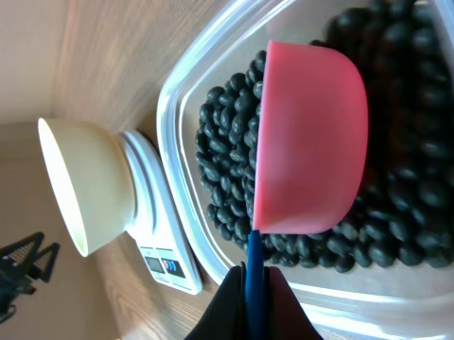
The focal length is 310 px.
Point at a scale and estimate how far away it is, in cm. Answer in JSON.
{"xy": [155, 229], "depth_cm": 37.6}
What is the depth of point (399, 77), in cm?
9.4
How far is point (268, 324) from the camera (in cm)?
6.8
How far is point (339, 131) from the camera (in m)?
0.091
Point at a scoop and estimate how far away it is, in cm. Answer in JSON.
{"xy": [312, 141], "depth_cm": 9.0}
